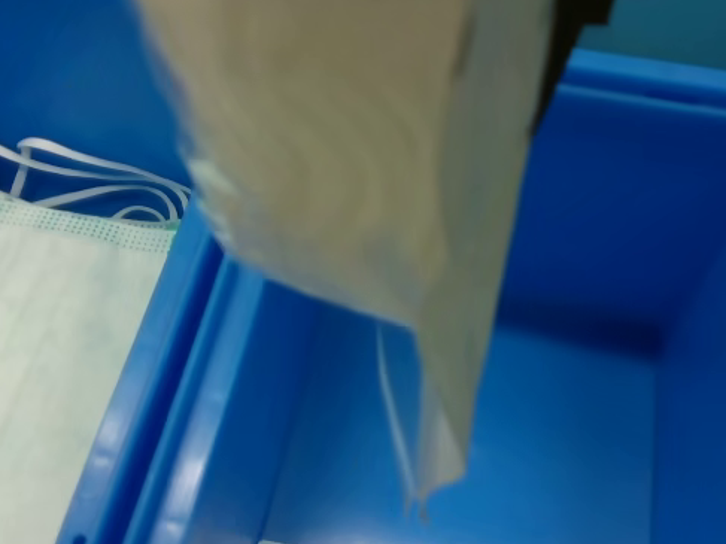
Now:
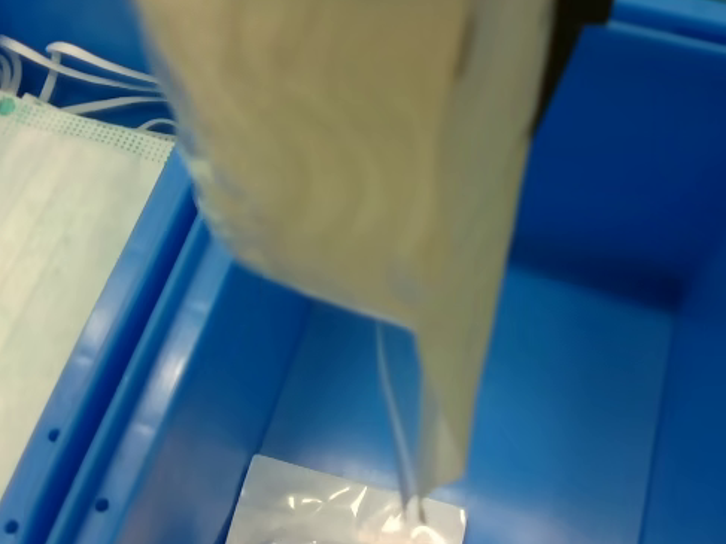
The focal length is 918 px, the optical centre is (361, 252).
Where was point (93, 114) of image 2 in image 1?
[67, 206]
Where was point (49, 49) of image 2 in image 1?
[20, 145]
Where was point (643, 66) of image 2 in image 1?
[616, 128]
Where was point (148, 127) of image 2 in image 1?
[123, 215]
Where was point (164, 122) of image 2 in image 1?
[140, 209]
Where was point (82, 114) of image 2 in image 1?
[56, 206]
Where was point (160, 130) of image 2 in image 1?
[135, 217]
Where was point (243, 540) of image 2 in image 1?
out of view
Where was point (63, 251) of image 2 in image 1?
[46, 346]
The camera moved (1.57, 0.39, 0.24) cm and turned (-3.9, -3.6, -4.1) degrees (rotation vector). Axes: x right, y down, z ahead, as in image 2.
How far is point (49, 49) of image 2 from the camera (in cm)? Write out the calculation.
Match in image 1: (20, 145)
Lens distortion: small
Corrected for the turn = (20, 145) rotated by (3.9, 3.6, 4.1) degrees = (91, 62)
Shift in x = 91 − 49 = 42 px
Pixels from centre = 91 − 361 = -270 px
Depth = (focal length × move right − pixels from centre × move ahead) ÷ shift = (918 × 1.57 − (-270) × 0.24) ÷ 42 = (1441.26 − (-64.8)) ÷ 42 = 1506.06 ÷ 42 = 35.9 cm
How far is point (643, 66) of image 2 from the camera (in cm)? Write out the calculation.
Match in image 1: (616, 128)
Lens distortion: small
Corrected for the turn = (616, 128) rotated by (3.9, 3.6, 4.1) degrees = (693, 82)
Shift in x = 693 − 643 = 50 px
Pixels from centre = 693 − 361 = 332 px
Depth = (focal length × move right − pixels from centre × move ahead) ÷ shift = (918 × 1.57 − 332 × 0.24) ÷ 50 = (1441.26 − 79.68) ÷ 50 = 1361.58 ÷ 50 = 27.2 cm
